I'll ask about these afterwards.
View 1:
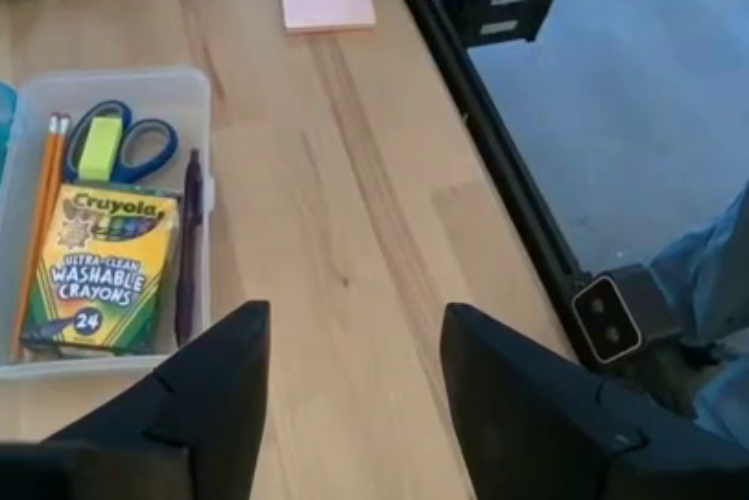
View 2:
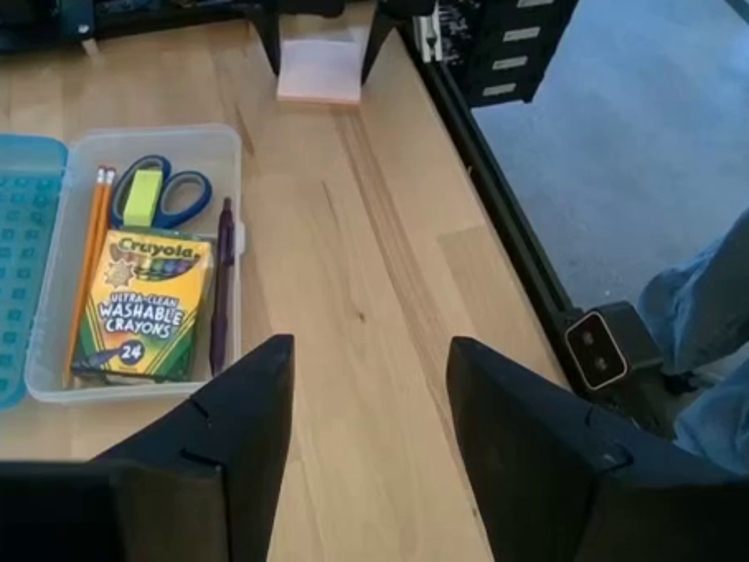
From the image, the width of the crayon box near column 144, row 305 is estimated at 77 mm.
